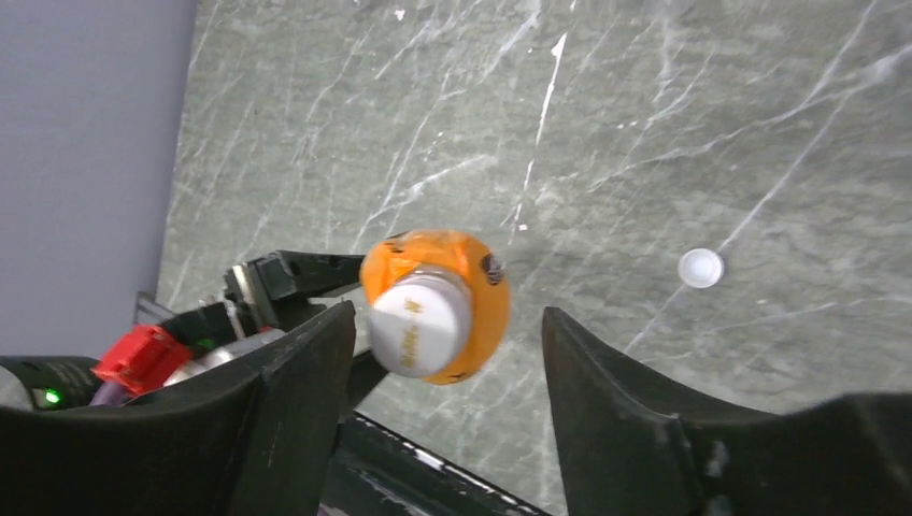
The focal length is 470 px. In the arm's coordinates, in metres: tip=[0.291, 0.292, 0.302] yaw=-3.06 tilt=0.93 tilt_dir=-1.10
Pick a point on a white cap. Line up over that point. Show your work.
White cap: pixel (419, 316)
Going straight down, the gripper lands at: (446, 314)
Offset right in the picture ≈ -0.006 m
Offset up in the picture ≈ -0.001 m
Picture right, in the arm's axes = (cos(yaw), sin(yaw)) = (cos(-3.06), sin(-3.06)) = (-0.997, -0.082)
Picture up, in the arm's axes = (-sin(yaw), cos(yaw)) = (0.082, -0.997)
Move = offset right · picture right + offset up · picture up = -0.006 · (-0.997, -0.082) + (-0.001) · (0.082, -0.997) = (0.006, 0.001) m
Target = tip + move = (0.291, 0.292) + (0.006, 0.001) = (0.297, 0.293) m
Length of the move = √(0.006² + 0.001²) = 0.006 m
Lined up to begin with (within 0.02 m)? 0.006 < 0.02, so yes
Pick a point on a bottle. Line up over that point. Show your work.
Bottle: pixel (431, 273)
Going straight down, the gripper lands at: (446, 314)
Offset right in the picture ≈ -0.011 m
Offset up in the picture ≈ 0.012 m
Picture right, in the arm's axes = (cos(yaw), sin(yaw)) = (cos(-3.06), sin(-3.06)) = (-0.997, -0.082)
Picture up, in the arm's axes = (-sin(yaw), cos(yaw)) = (0.082, -0.997)
Move = offset right · picture right + offset up · picture up = -0.011 · (-0.997, -0.082) + 0.012 · (0.082, -0.997) = (0.012, -0.011) m
Target = tip + move = (0.291, 0.292) + (0.012, -0.011) = (0.303, 0.281) m
Length of the move = √(0.012² + (-0.011)²) = 0.016 m
Lined up to begin with (within 0.02 m)? 0.016 < 0.02, so yes
